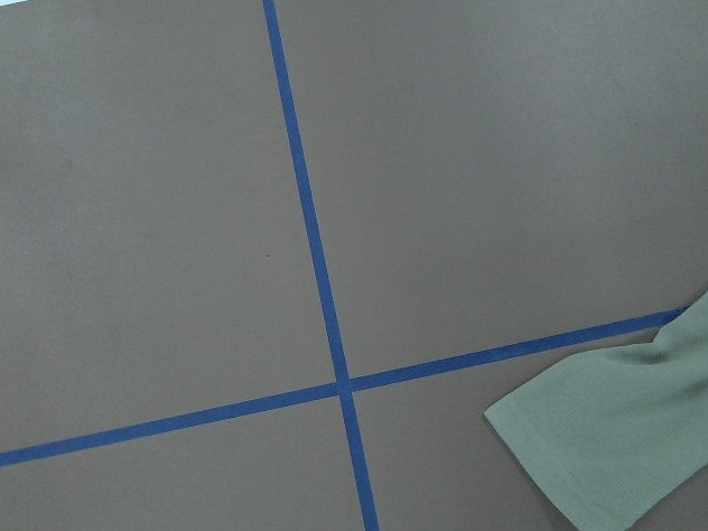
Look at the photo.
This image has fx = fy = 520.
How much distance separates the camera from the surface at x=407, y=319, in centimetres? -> Around 40.4 cm.
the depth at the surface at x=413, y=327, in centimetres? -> Around 40.2 cm.
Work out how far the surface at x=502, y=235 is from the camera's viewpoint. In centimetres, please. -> Around 41.6 cm.
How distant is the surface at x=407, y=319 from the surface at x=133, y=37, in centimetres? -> Around 34.6 cm.
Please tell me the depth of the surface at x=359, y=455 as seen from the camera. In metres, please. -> Around 0.383 m.
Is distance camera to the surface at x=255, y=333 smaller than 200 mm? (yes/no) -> No.
